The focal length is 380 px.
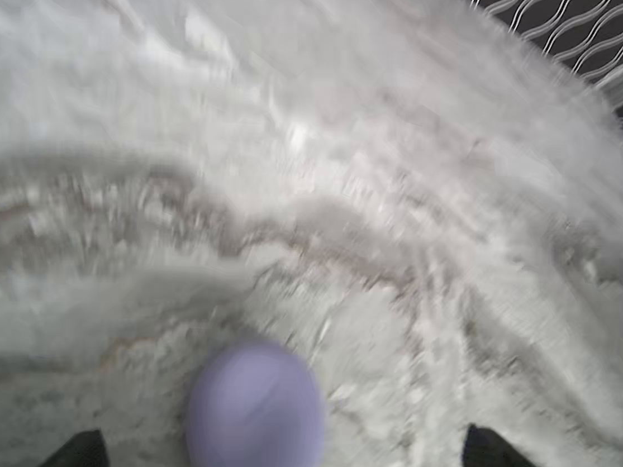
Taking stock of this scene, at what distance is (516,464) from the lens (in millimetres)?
79

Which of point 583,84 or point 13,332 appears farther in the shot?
point 583,84

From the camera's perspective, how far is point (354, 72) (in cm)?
26.9

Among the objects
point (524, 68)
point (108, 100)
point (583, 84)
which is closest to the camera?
point (108, 100)

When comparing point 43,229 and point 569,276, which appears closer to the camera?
point 43,229

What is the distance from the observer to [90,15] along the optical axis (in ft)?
0.551

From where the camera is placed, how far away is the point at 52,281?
120 mm

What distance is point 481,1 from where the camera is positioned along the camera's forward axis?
0.510 m

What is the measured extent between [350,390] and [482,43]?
0.411 meters

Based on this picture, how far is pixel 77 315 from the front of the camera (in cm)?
12.0

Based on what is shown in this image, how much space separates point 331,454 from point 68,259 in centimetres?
12.2

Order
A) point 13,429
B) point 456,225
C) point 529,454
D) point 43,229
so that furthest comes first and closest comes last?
1. point 456,225
2. point 529,454
3. point 43,229
4. point 13,429

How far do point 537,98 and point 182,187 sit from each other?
452 millimetres

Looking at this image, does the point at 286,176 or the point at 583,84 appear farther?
the point at 583,84

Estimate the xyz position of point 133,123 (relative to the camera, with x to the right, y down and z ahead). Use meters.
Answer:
(-0.078, -0.045, 0.159)

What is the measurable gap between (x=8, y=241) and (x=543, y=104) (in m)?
0.522

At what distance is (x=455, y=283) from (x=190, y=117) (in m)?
0.178

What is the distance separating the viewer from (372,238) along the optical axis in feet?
0.695

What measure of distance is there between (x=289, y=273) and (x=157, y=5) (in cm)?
14.8

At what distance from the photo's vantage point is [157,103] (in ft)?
0.558

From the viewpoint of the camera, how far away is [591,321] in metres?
0.311

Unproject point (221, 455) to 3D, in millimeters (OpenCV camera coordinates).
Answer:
(-29, 67, 118)

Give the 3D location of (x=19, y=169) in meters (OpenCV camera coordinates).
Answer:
(-0.105, -0.021, 0.127)
